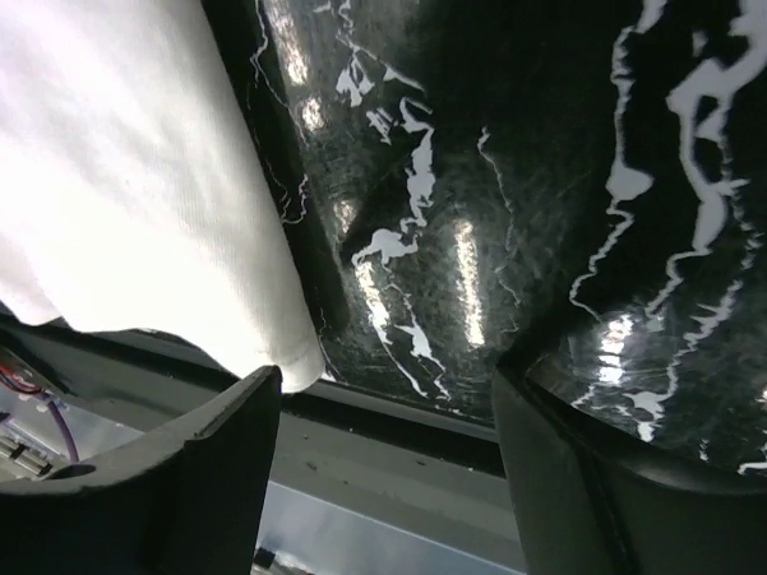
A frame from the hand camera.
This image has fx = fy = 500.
### Looking at the image, is the cloth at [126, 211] situated on the gripper's left or right?
left

### The cloth: how far in front of the fingers, along the direction the hand points?
1.4 cm

